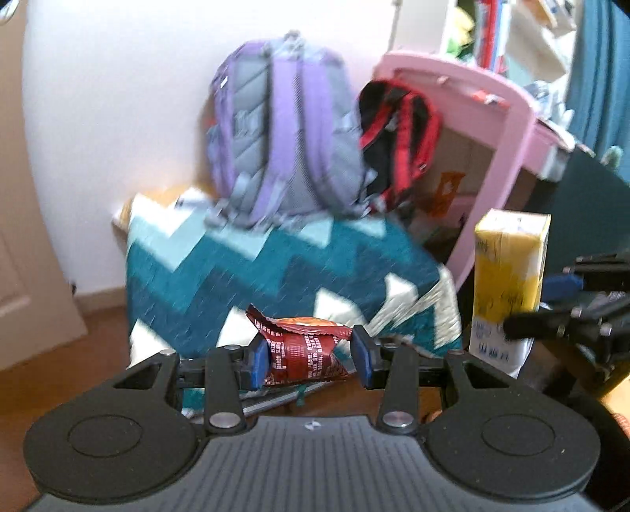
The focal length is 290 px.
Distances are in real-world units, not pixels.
The Euclidean distance from point (497, 268) to point (335, 243) measures 458 mm.
The Euclidean distance from point (417, 266) to point (134, 414) measures 604 mm.
The Euclidean distance from point (194, 407) to point (276, 394) measures 216 mm.
Of point (134, 414) and point (335, 243), the camera is closer to point (134, 414).
Seen from the camera, point (276, 394) lies at a depth of 608 mm.
The z-distance from the camera to point (184, 32) is 475 mm.
From the viewpoint of this photo, point (194, 407) is 436 mm away.
